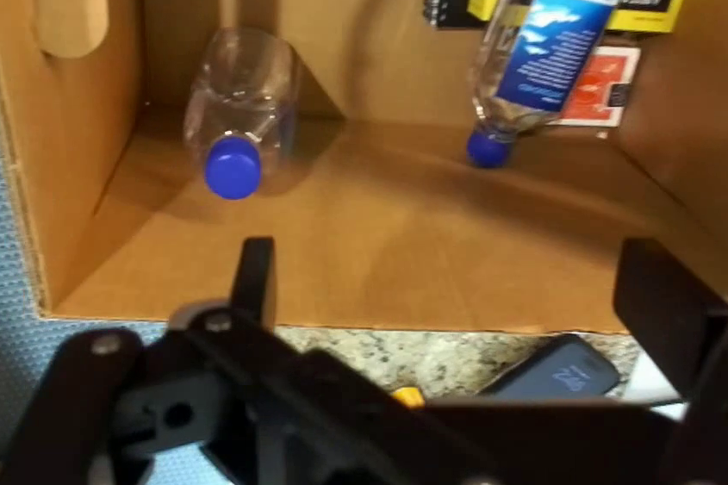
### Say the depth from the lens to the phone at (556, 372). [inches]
approximately 20.1 in

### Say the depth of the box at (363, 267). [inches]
approximately 12.9 in

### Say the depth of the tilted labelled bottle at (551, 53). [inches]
approximately 15.5 in

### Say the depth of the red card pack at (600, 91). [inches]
approximately 19.0 in

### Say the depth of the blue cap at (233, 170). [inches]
approximately 13.2 in

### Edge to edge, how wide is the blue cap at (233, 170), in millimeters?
approximately 30 mm

